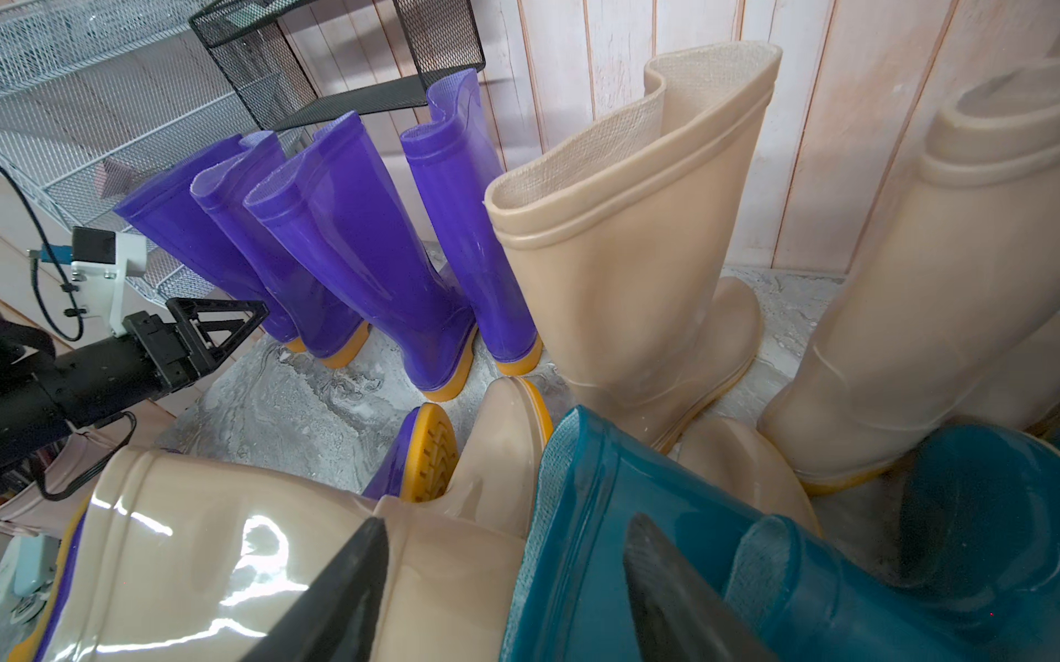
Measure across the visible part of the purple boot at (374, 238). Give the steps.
Physical size ≈ 25.8 cm
Edges: (296, 155), (471, 341)
Size in the image = √((471 - 296)² + (341 - 155)²) = 255 px
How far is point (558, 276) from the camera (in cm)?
16.9
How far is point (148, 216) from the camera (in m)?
0.424
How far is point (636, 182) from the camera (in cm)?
15.0
